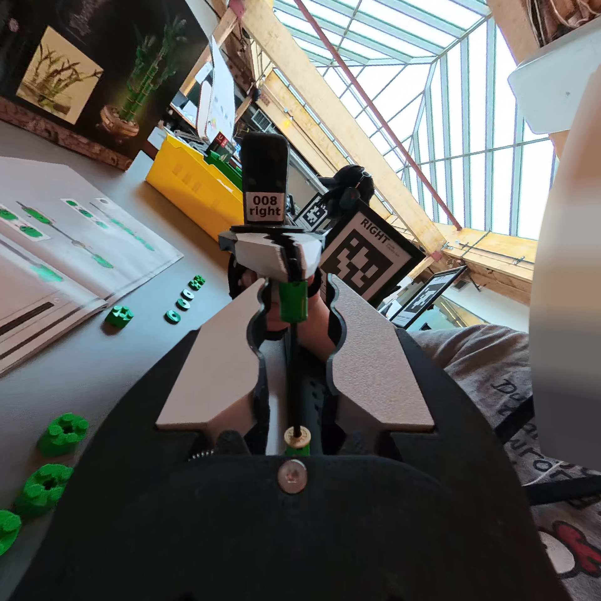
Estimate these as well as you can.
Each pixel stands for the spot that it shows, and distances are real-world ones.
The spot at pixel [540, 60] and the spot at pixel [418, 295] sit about 1874 millimeters from each other.
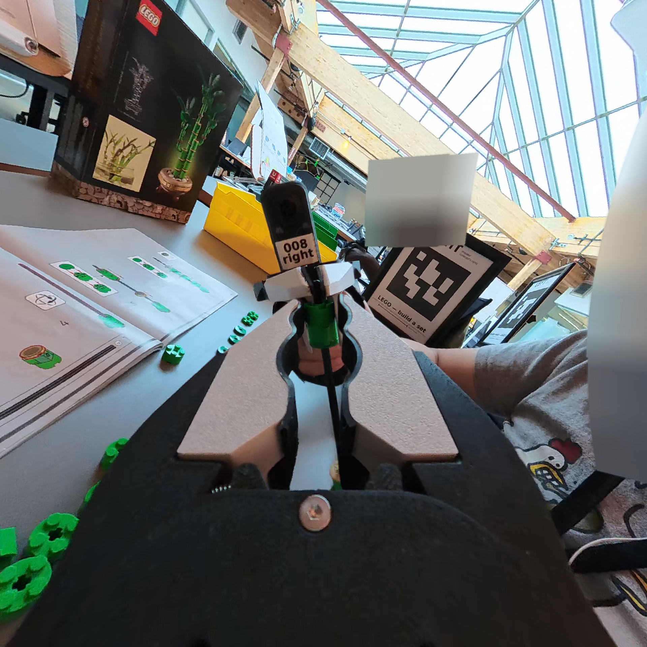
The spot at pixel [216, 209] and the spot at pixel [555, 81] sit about 7285 millimeters from each other.
